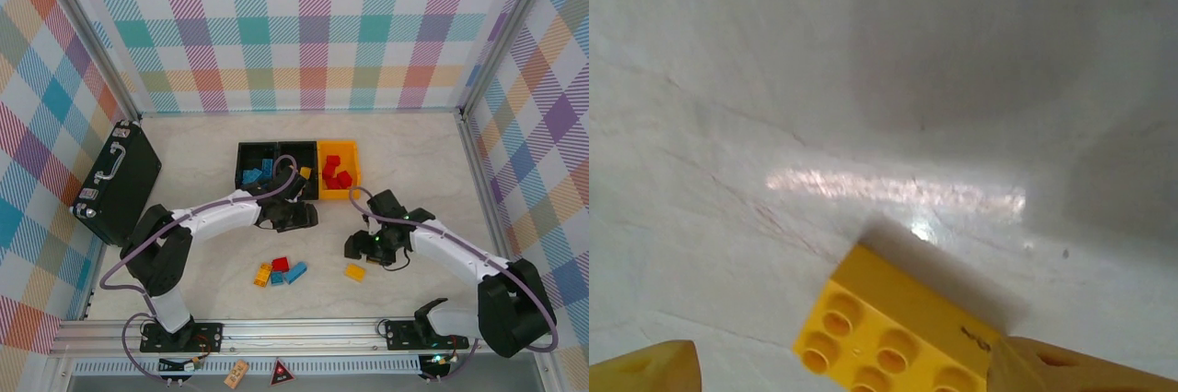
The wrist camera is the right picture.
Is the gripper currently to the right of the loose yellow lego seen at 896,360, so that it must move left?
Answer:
no
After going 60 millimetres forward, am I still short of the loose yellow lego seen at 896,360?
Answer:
no
